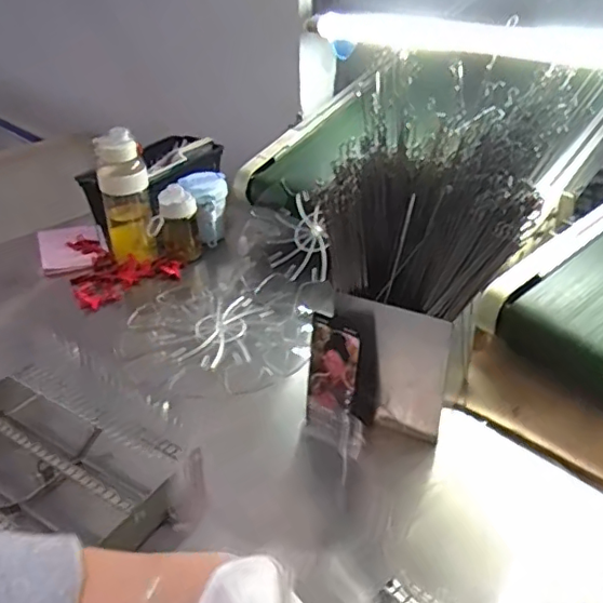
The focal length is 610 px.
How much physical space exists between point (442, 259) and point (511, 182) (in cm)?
11.8

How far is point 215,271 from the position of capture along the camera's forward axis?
1.218 m

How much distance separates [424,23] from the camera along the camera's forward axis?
132.0 cm

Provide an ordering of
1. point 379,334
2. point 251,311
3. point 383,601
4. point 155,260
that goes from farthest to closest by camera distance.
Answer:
point 155,260, point 251,311, point 379,334, point 383,601

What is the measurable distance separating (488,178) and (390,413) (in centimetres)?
33.2

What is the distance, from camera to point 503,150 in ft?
1.938

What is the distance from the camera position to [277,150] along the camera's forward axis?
4.420 feet

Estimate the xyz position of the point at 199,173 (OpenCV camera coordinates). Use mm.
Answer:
(-206, -258, 1238)

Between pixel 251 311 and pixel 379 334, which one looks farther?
pixel 251 311

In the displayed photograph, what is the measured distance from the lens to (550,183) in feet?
3.480

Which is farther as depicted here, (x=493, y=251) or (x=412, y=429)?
(x=412, y=429)

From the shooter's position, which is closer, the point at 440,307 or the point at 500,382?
the point at 440,307

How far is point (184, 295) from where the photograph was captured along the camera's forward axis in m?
1.135

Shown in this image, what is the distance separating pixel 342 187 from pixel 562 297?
39.9cm

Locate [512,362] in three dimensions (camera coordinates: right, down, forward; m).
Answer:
(0.324, 0.094, 0.941)

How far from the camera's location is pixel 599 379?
0.809 metres

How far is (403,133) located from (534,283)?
362mm

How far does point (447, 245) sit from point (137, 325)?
0.599m

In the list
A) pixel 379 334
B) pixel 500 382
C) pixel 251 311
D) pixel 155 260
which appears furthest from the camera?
pixel 155 260

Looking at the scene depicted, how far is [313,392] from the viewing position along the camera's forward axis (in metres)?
0.814

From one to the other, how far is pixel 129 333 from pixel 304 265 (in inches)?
12.82

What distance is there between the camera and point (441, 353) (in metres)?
0.762

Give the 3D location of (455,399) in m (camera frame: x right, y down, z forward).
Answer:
(0.198, 0.126, 0.788)
